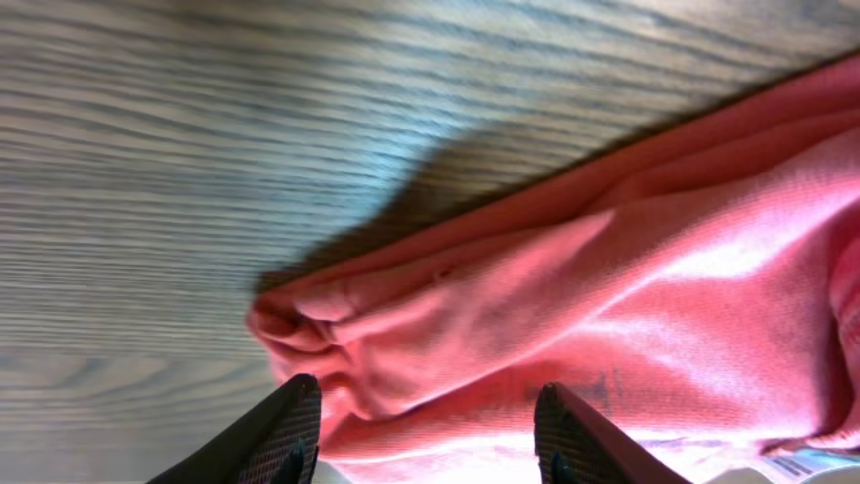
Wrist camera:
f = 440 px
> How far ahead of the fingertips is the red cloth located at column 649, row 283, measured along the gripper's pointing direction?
about 0.043 m
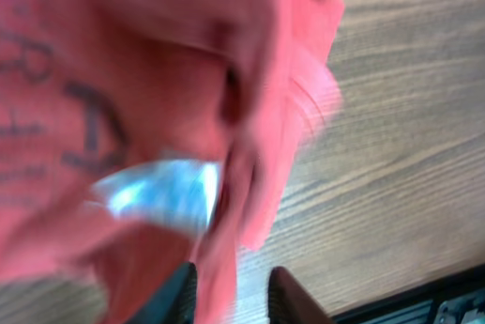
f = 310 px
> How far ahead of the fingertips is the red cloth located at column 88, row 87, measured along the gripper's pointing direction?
about 0.105 m
